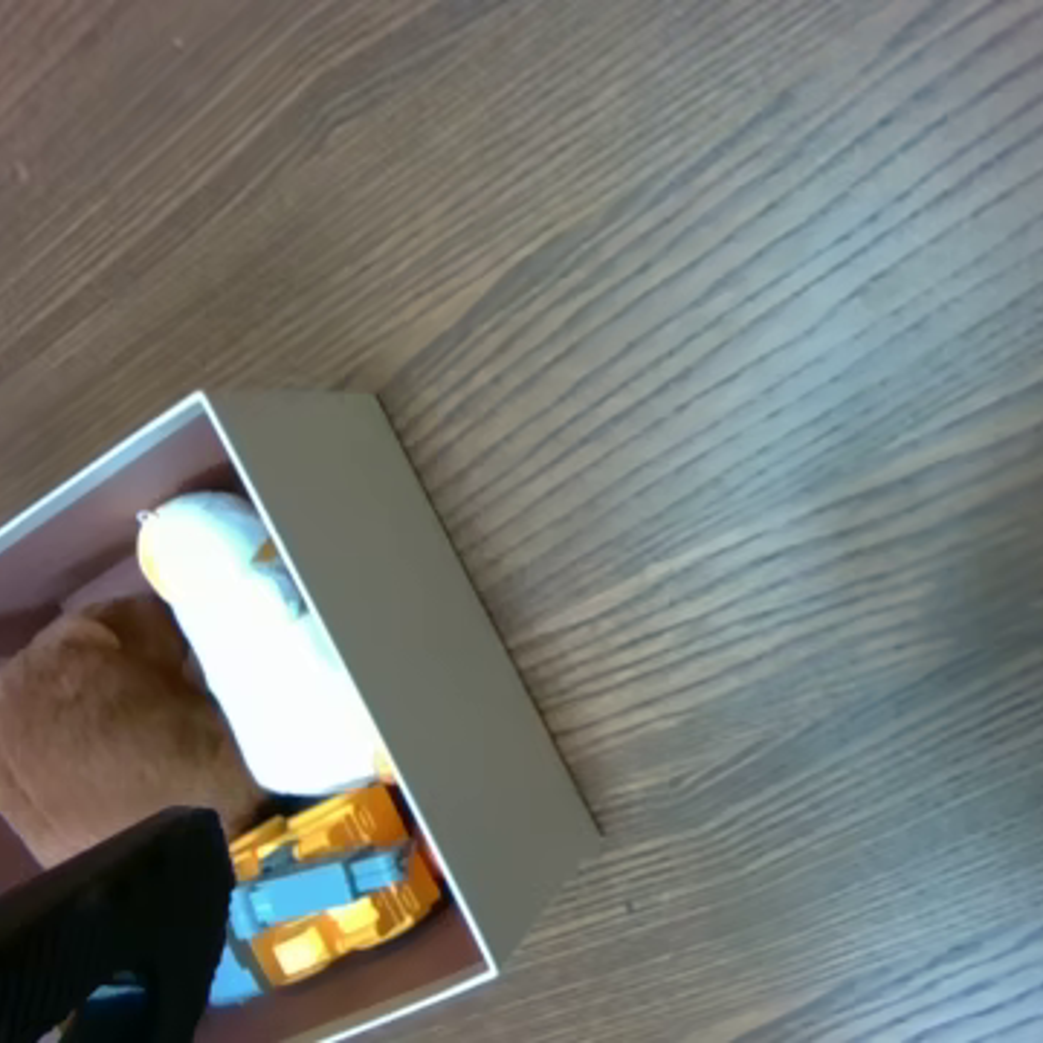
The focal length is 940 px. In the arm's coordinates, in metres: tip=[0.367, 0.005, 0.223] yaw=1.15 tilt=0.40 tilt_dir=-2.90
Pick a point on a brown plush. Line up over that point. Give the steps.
Brown plush: pixel (105, 748)
Spot straight below the gripper: (838, 543)
Error right in the picture ≈ -0.247 m
Error up in the picture ≈ -0.074 m
Picture right, in the arm's axes = (cos(yaw), sin(yaw)) = (cos(1.15), sin(1.15)) = (0.408, 0.913)
Picture up, in the arm's axes = (-sin(yaw), cos(yaw)) = (-0.913, 0.408)
Move = error right × picture right + error up × picture up = -0.247 × (0.408, 0.913) + (-0.074) × (-0.913, 0.408) = (-0.033, -0.256) m
New position = tip + move = (0.367, 0.005) + (-0.033, -0.256) = (0.334, -0.251) m
Distance to move = √((-0.033)² + (-0.256)²) = 0.258 m
Lined up before the move (within 0.02 m)? 0.258 ≥ 0.02, so no
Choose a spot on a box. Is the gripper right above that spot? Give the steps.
Box: pixel (285, 444)
Spot straight below the gripper: (838, 543)
Error right in the picture ≈ -0.169 m
Error up in the picture ≈ 0.033 m
Picture right, in the arm's axes = (cos(yaw), sin(yaw)) = (cos(1.15), sin(1.15)) = (0.408, 0.913)
Picture up, in the arm's axes = (-sin(yaw), cos(yaw)) = (-0.913, 0.408)
Move = error right × picture right + error up × picture up = -0.169 × (0.408, 0.913) + 0.033 × (-0.913, 0.408) = (-0.099, -0.141) m
New position = tip + move = (0.367, 0.005) + (-0.099, -0.141) = (0.268, -0.136) m
Distance to move = √((-0.099)² + (-0.141)²) = 0.172 m
Lined up (within 0.02 m)? 0.172 ≥ 0.02, so no
